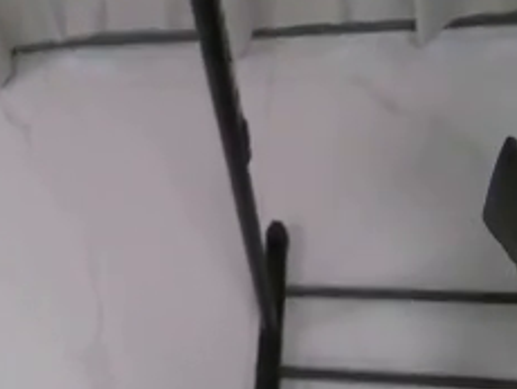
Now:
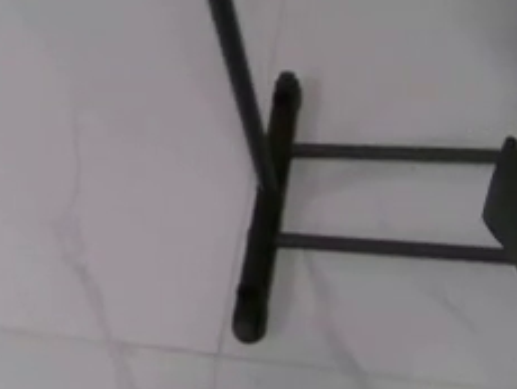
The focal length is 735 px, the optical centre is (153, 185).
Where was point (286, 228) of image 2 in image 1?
[286, 361]
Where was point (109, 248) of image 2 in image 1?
[134, 380]
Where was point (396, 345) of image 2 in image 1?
out of view
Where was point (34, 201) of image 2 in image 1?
[62, 336]
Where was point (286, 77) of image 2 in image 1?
[276, 225]
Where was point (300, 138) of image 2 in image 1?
[291, 280]
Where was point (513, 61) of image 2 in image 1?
[461, 210]
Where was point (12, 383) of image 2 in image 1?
out of view
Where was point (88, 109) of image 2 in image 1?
[103, 249]
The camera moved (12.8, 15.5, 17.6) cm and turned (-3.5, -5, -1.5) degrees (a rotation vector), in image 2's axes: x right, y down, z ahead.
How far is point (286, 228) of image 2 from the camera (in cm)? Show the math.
In image 1: (286, 361)
Lens distortion: small
Corrected for the turn = (286, 361) rotated by (3.5, 5, 1.5) degrees = (347, 321)
Shift in y = 321 − 228 = 93 px
Pixels from centre = 321 − 185 = 136 px
Depth = (focal length × move down − pixels from centre × move ahead) ÷ shift = (735 × 15.5 − 136 × 17.6) ÷ 93 = (11392.5 − 2393.6) ÷ 93 = 8998.9 ÷ 93 = 96.8 cm
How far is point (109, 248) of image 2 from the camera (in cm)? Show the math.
In image 1: (134, 380)
Lens distortion: small
Corrected for the turn = (134, 380) rotated by (3.5, 5, 1.5) degrees = (194, 333)
Shift in x = 194 − 109 = 85 px
Pixels from centre = 194 − 153 = 41 px
Depth = (focal length × move right − pixels from centre × move ahead) ÷ shift = (735 × 12.8 − 41 × 17.6) ÷ 85 = (9408 − 721.6) ÷ 85 = 8686.4 ÷ 85 = 102.2 cm
